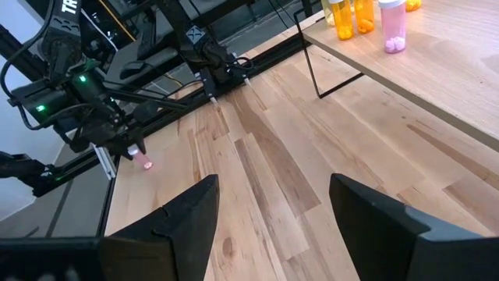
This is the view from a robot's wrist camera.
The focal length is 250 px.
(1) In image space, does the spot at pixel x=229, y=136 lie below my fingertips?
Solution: no
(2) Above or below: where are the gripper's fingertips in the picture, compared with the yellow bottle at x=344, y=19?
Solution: below
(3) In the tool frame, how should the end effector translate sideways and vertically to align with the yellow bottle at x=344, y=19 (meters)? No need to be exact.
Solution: 0.11 meters right / 0.09 meters up
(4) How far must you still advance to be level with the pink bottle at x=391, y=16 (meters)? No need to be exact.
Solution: 0.20 meters
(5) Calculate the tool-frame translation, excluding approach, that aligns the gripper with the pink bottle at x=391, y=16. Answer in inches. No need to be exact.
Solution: 5 inches right / 3 inches up
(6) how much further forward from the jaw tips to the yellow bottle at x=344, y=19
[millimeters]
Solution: 283 millimeters
